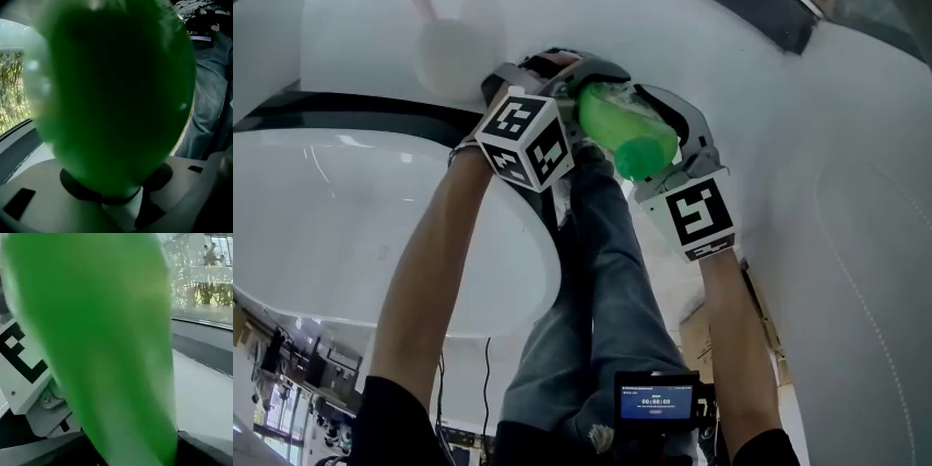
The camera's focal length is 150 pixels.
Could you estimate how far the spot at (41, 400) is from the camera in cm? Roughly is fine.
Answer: Roughly 12 centimeters.
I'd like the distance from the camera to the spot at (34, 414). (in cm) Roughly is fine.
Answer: Roughly 12 centimeters.
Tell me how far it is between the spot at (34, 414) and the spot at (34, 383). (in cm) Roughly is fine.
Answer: Roughly 4 centimeters.
